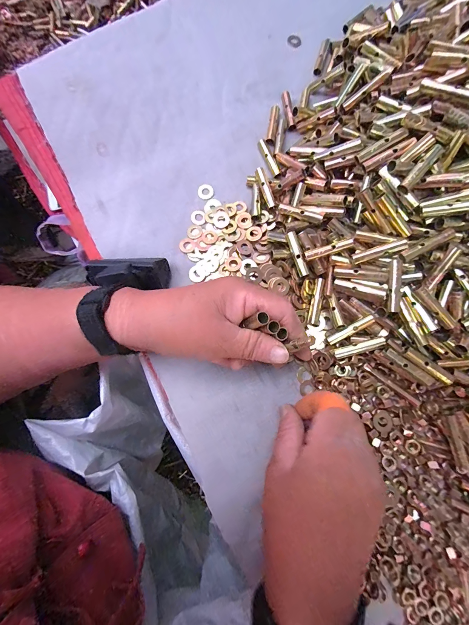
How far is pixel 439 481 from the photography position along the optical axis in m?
0.246

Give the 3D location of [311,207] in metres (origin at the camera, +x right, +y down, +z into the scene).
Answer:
(0.074, -0.101, 0.271)

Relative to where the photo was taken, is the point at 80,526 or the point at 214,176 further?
the point at 214,176

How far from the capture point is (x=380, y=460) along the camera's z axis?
245mm

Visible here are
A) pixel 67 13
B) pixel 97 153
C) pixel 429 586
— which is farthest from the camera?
pixel 67 13

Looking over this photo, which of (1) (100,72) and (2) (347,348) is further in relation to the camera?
(1) (100,72)

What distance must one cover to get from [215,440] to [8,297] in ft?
0.738

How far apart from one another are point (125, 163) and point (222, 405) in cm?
26.9

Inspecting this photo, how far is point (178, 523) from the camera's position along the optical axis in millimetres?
456

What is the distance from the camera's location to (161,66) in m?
0.323

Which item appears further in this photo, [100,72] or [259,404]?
[100,72]

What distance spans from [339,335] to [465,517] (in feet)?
0.610

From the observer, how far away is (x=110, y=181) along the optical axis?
296mm

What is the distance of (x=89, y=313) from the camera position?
0.207 m

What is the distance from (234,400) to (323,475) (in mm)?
103

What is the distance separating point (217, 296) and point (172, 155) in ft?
0.662

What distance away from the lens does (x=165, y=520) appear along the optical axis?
0.412 meters

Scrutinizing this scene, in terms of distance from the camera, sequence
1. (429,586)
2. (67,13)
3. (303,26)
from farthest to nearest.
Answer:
(67,13) → (303,26) → (429,586)

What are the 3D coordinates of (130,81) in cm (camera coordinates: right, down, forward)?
(-11.2, -25.0, 30.7)

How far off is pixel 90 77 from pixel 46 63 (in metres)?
0.058

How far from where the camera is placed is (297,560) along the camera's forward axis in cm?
16.6

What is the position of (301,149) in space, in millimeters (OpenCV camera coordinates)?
(68, -166, 288)

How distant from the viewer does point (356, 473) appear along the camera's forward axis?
18.1cm
